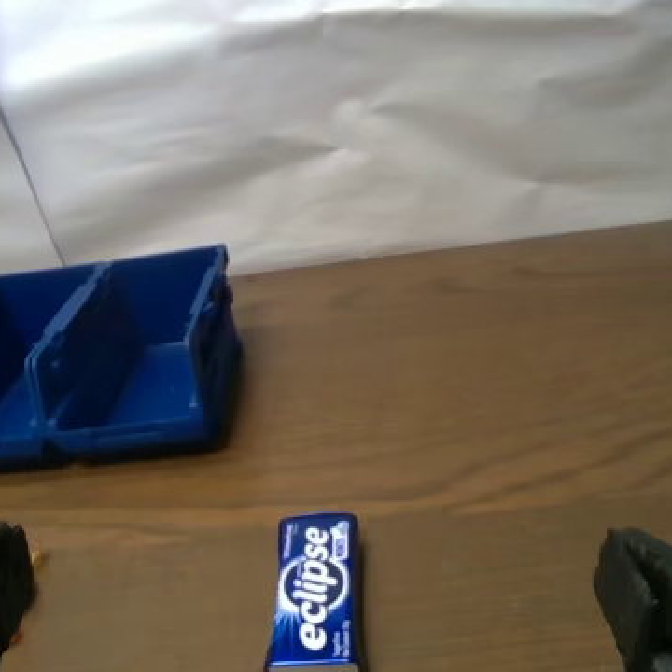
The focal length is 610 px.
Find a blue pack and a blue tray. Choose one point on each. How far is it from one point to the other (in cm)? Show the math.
Blue pack: pixel (316, 618), depth ≈ 24.5 cm
Blue tray: pixel (38, 366), depth ≈ 36.2 cm
Gap in the image plane ≈ 19.2 cm
Depth gap = 36.2 - 24.5 = 11.7 cm
Total distance = sqrt(gap in the image plane^2 + depth gap^2) = sqrt(19.2^2 + 11.7^2) = 22.5 cm
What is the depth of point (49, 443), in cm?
37.1
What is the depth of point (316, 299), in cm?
55.5
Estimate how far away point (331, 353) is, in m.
0.472
